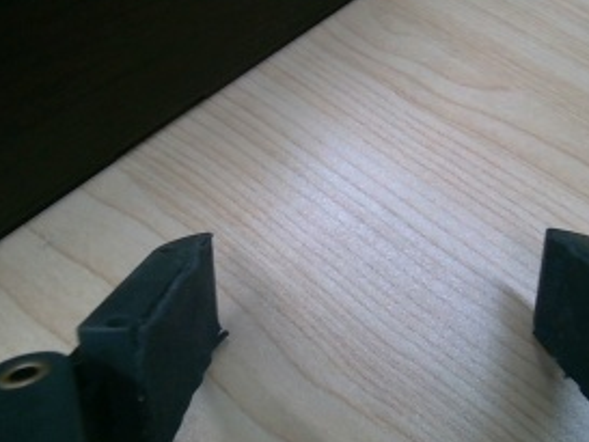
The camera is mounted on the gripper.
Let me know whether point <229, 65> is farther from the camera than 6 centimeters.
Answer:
yep
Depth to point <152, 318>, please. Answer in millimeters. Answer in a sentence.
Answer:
The depth of point <152, 318> is 63 millimeters.
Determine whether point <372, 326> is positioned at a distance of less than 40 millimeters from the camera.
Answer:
nope
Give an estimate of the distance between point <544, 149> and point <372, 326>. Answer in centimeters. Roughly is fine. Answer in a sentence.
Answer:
The distance separating point <544, 149> and point <372, 326> is roughly 7 centimeters.
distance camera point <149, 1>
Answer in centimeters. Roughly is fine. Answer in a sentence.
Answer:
The distance between the lens and point <149, 1> is 11 centimeters.
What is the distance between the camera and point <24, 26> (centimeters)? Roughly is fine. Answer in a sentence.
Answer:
In this image, the depth of point <24, 26> is roughly 9 centimeters.
